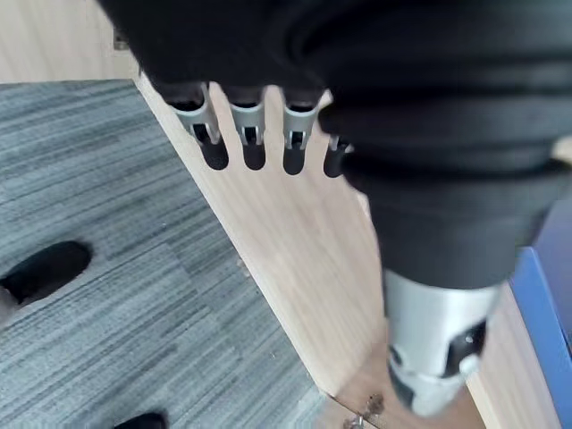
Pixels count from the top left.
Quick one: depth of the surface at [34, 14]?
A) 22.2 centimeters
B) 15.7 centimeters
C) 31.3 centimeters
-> C) 31.3 centimeters
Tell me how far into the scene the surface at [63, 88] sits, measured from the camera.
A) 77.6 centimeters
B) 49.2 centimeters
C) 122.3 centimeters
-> B) 49.2 centimeters
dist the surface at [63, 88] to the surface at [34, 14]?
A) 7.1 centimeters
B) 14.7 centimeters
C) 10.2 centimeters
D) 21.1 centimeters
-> D) 21.1 centimeters
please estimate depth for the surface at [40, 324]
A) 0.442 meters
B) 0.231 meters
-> A) 0.442 meters
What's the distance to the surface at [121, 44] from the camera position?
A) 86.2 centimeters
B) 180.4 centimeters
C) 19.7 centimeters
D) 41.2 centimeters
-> D) 41.2 centimeters
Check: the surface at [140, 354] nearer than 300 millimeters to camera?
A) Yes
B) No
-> B) No
